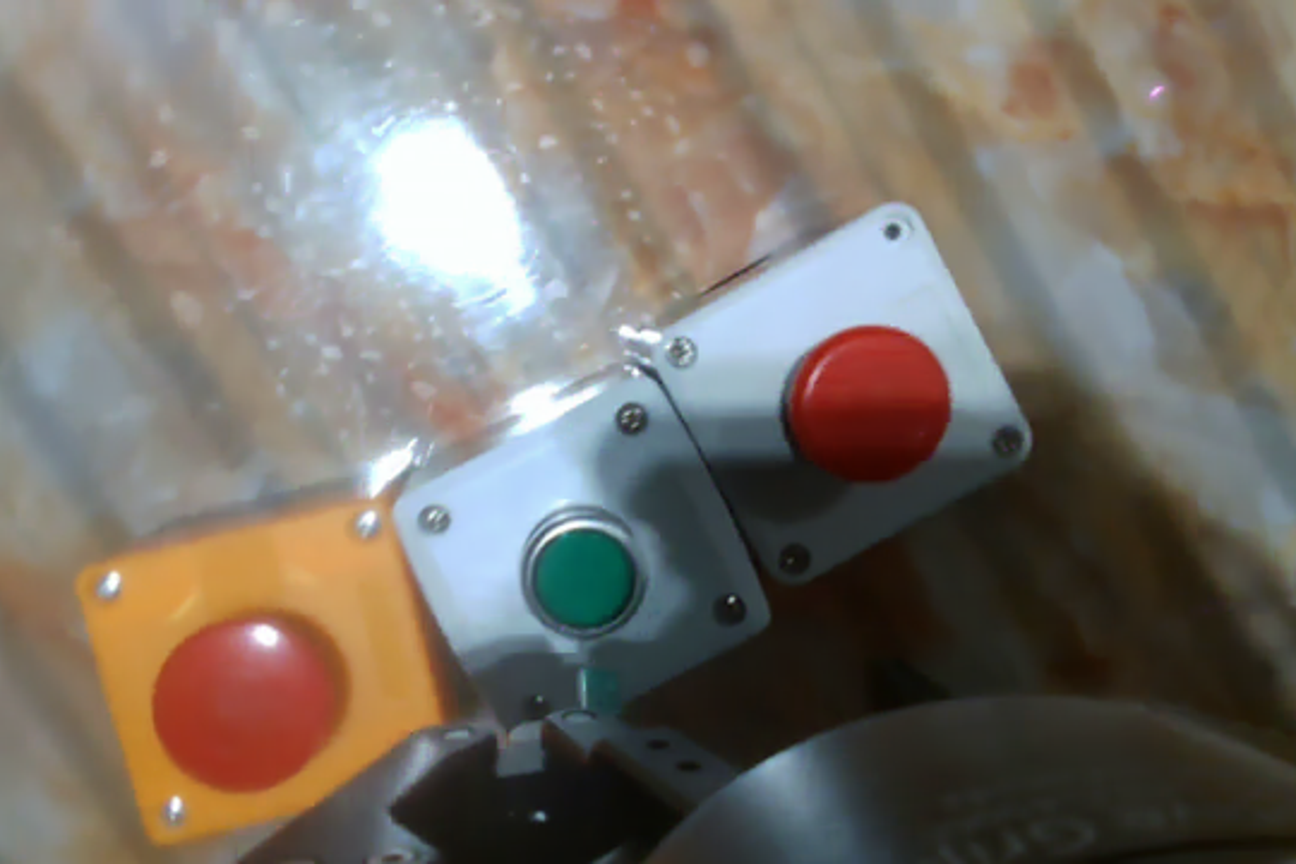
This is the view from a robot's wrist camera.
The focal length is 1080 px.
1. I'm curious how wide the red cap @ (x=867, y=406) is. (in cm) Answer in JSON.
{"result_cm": 3.4}
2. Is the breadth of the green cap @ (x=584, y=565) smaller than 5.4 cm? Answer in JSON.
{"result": true}
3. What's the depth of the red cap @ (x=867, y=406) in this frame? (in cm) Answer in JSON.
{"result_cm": 23.8}
